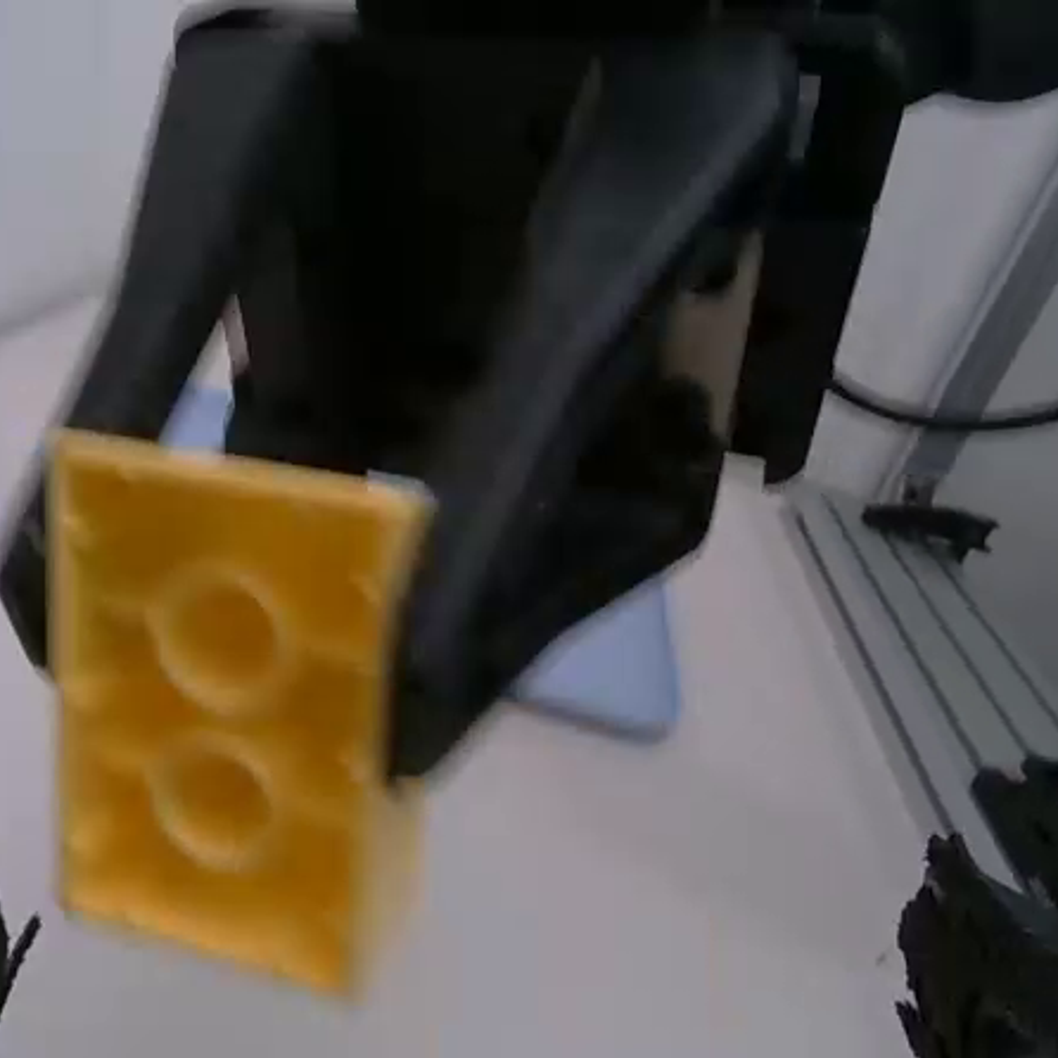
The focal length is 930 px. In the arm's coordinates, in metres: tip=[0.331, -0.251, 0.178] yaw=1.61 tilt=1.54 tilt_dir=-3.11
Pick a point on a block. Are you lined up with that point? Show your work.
Block: at (238, 829)
Where the gripper would land if it went straight down: (449, 914)
Gap right in the image: about -0.021 m
Gap up in the image: about -0.009 m, ignoring height (the point only appears above the landing spot because of the viewpoint)
Image right, in the arm's axes = (cos(yaw), sin(yaw)) = (cos(1.61), sin(1.61)) = (-0.039, 0.999)
Image up, in the arm's axes = (-sin(yaw), cos(yaw)) = (-0.999, -0.039)
Move = gap right * image right + gap up * image up = -0.021 * (-0.039, 0.999) + (-0.009) * (-0.999, -0.039) = (0.010, -0.021) m
Goal = tip + move = (0.331, -0.251) + (0.010, -0.021) = (0.341, -0.272) m
Distance to move = sqrt(0.010^2 + (-0.021)^2) = 0.023 m
Lined up (within 0.02 m)? 0.023 >= 0.02, so no
